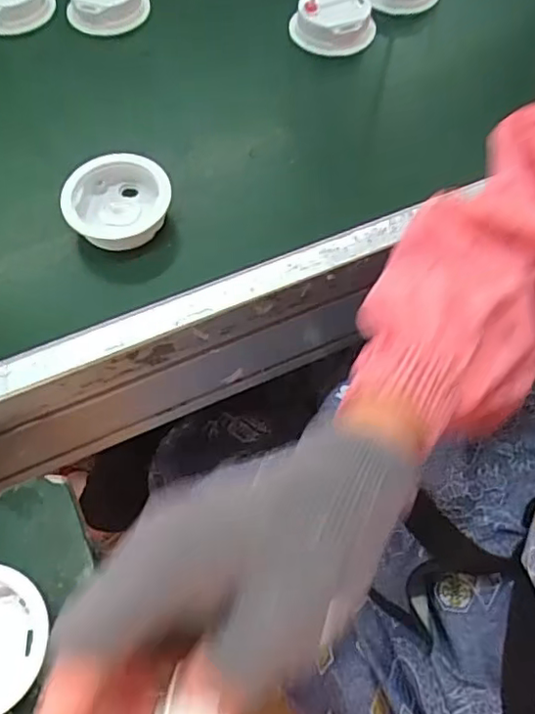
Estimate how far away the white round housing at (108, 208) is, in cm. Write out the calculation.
Edge pixels: (59, 200), (171, 200)
Physical size ≈ 7.7 cm
Size in pixels = 171 − 59 = 112 px
Focal length ≈ 620 px
Distance from the camera = focal length × physical size ÷ size in pixels = 620 × 7.7 ÷ 112 = 42.6 cm
